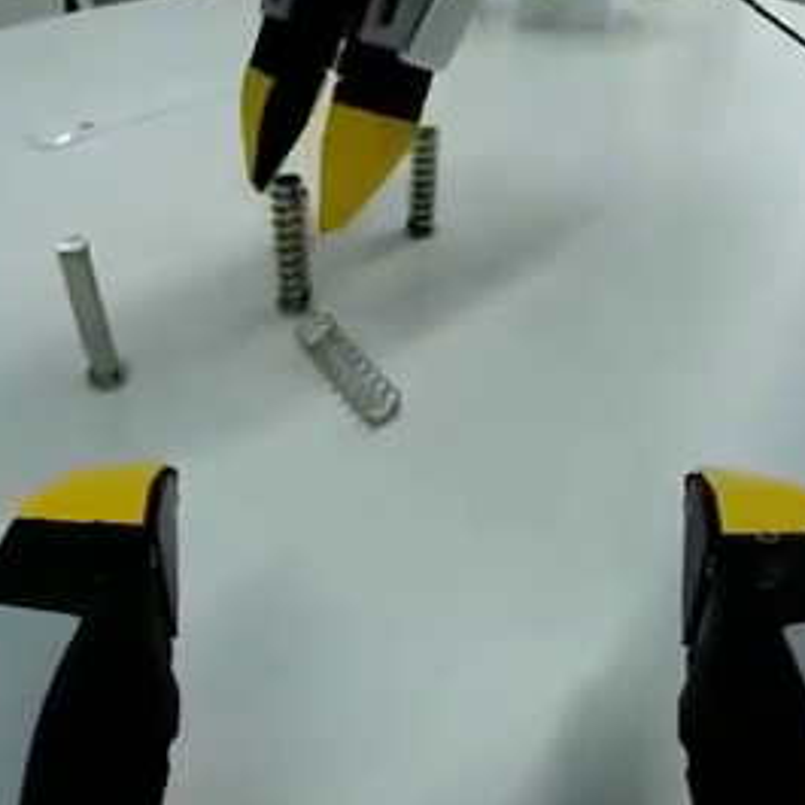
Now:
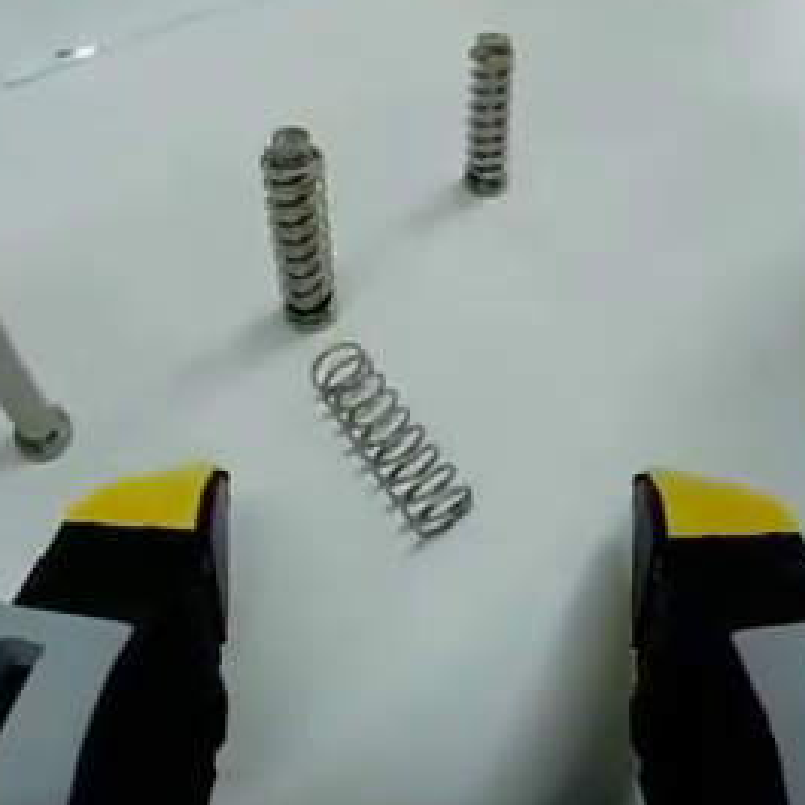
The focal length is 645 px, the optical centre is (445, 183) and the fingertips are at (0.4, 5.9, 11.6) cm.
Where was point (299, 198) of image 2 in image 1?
[293, 220]
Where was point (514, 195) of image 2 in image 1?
[447, 237]
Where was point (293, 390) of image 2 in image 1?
[284, 348]
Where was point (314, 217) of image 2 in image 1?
[302, 235]
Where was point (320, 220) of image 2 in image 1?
[305, 238]
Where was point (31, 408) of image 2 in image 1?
[104, 351]
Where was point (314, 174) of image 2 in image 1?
[303, 206]
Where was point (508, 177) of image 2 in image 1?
[437, 225]
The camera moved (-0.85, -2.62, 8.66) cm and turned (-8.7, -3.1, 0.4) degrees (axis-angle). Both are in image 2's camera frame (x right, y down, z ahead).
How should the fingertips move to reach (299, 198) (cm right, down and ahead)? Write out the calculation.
Match in image 1: (293, 220)
Lens distortion: small
Without the rotation = (293, 220) rotated by (8.7, 3.1, -0.4) degrees = (329, 123)
Parallax in y = 123 - 198 = -75 px
Pixels from centre = 123 - 183 = -60 px
Depth = (focal length · move down - pixels from centre · move ahead) / parallax = (645 · (-2.62) - (-60) · 8.66) / (-75) = (-1689.9 - (-519.6)) / (-75) = -1170.3 / (-75) = 15.6 cm
Right of the camera = (x - centre x) · depth / focal length = (299 - 445) · 15.6 / 645 = -3.5 cm
Down from the camera = (y - centre y) · depth / focal length = (198 - 183) · 15.6 / 645 = 0.4 cm
Offset = (right, down, depth) - fingertips = (-3.5, 0.4, 15.6) - (0.4, 5.9, 11.6) = (-3.9, -5.5, 4.0) cm
Would the fingertips close on that exact spot? no
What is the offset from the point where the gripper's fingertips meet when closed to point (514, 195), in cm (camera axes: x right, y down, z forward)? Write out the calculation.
Match in image 1: (447, 237)
Lens distortion: small
Without the rotation = (447, 237) rotated by (8.7, 3.1, -0.4) degrees = (482, 139)
Parallax in y = 139 - 195 = -56 px
Pixels from centre = 139 - 183 = -44 px
Depth = (focal length · move down - pixels from centre · move ahead) / parallax = (645 · (-2.62) - (-44) · 8.66) / (-56) = (-1689.9 - (-381.04)) / (-56) = -1308.86 / (-56) = 23.4 cm
Right of the camera = (x - centre x) · depth / focal length = (514 - 445) · 23.4 / 645 = 2.5 cm
Down from the camera = (y - centre y) · depth / focal length = (195 - 183) · 23.4 / 645 = 0.4 cm
Offset = (right, down, depth) - fingertips = (2.5, 0.4, 23.4) - (0.4, 5.9, 11.6) = (2.1, -5.5, 11.8) cm
Would the fingertips close on that exact spot? no
